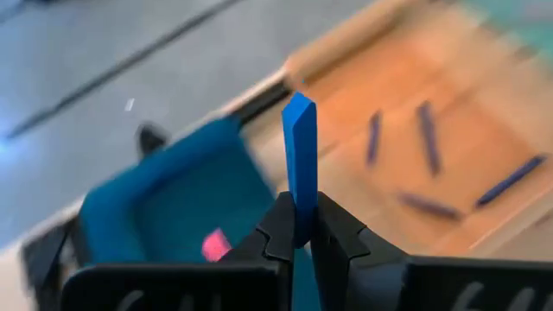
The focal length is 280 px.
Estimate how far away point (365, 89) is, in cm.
36.3
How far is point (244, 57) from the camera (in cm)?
147.0
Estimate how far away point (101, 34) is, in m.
1.727
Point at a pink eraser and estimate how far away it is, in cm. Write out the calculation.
Position in the image: (216, 246)
Edge pixels: (203, 255), (226, 238)
Span in pixels = √((226 − 203)² + (255 − 238)²) = 29 px
True span ≈ 3.2 cm
Distance from the camera = focal length × true span / span in pixels = 280 × 3.2 / 29 = 30.9 cm
